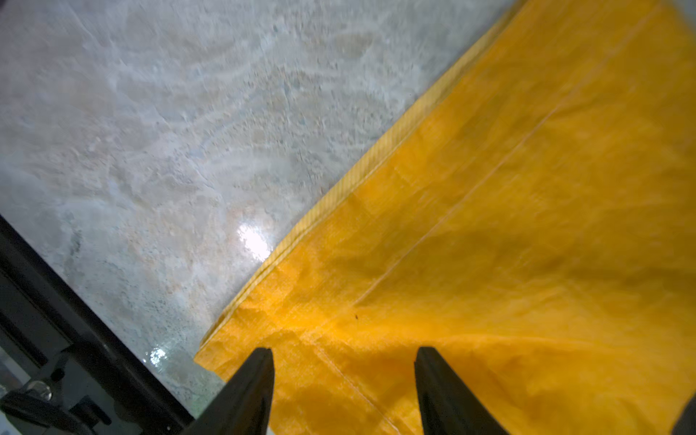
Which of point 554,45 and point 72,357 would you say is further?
point 72,357

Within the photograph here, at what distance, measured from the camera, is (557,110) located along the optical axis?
12.5 cm

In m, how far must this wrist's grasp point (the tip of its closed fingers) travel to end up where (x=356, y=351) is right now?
0.056

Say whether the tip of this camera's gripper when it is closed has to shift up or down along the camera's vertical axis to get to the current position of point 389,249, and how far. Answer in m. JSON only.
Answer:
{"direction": "up", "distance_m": 0.034}

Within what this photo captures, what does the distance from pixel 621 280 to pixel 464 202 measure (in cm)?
8.6

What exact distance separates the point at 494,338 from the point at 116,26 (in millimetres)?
266

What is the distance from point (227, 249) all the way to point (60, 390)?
0.444ft

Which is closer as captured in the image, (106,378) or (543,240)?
(543,240)

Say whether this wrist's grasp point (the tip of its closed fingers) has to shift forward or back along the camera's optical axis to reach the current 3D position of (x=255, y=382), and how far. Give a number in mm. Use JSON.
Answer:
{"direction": "back", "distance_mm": 18}

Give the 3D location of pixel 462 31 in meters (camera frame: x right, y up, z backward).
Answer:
(0.063, 0.093, -0.129)

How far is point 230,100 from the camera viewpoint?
13.8 centimetres

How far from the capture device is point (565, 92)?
0.124 m

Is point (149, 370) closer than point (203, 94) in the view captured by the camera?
No

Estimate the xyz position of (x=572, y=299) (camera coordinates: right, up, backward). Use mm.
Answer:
(120, -40, -128)

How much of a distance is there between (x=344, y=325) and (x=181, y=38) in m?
0.178

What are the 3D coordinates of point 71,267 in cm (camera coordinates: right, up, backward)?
(-17.3, -2.9, -15.3)

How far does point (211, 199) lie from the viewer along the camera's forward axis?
0.145m

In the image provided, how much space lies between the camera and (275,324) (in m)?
0.150

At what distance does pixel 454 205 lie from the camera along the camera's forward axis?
135mm

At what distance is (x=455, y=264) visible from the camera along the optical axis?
135 millimetres

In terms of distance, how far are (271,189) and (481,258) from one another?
0.124 metres

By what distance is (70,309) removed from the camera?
0.157 meters

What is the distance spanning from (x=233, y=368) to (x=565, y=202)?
21.3 cm

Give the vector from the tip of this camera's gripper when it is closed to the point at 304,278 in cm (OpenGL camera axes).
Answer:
(-2.4, 1.7, -5.1)

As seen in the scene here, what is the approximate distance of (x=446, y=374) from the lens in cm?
7.6
